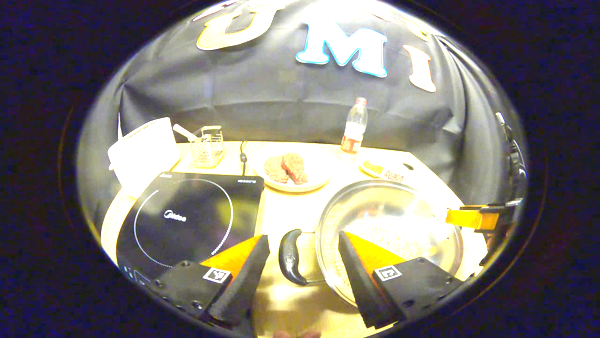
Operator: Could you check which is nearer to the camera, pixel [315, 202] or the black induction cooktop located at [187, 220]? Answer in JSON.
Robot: {"estimate": "black induction cooktop located at [187, 220]"}
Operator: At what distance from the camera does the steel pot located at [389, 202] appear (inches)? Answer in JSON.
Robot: {"estimate_in": 10.1}
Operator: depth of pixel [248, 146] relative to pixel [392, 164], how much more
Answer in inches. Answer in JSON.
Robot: {"estimate_in": 3.7}
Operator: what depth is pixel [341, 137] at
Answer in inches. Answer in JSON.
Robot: {"estimate_in": 23.3}
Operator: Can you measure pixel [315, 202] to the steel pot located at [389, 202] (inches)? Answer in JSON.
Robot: {"estimate_in": 6.1}
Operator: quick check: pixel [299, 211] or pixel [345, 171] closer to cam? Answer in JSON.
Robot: {"estimate": "pixel [299, 211]"}
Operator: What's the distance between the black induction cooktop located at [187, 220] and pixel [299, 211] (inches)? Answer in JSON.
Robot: {"estimate_in": 8.3}
